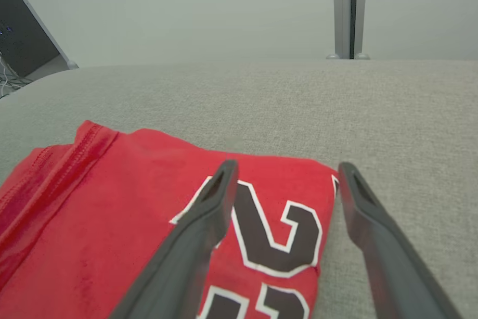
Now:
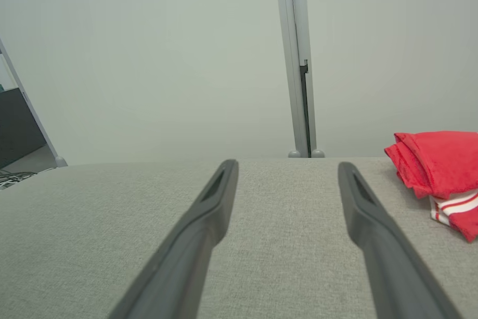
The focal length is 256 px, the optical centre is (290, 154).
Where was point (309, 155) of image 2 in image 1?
[350, 61]
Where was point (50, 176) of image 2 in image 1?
[48, 80]
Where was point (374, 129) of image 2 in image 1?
[442, 28]
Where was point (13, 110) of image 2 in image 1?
[21, 13]
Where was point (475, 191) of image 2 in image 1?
out of view
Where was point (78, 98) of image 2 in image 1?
out of view
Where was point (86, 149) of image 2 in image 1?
[96, 52]
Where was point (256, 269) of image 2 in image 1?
hidden
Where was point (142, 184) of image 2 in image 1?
[148, 89]
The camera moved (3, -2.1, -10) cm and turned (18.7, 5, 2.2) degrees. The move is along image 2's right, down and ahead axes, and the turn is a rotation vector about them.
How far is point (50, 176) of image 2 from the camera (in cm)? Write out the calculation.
Same point in image 1: (48, 80)
Lens distortion: too large to triangulate
Depth by eye ≈ 54.4 cm
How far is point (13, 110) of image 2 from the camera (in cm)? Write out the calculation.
Same point in image 1: (21, 13)
Lens distortion: too large to triangulate
Depth by eye ≈ 170.5 cm
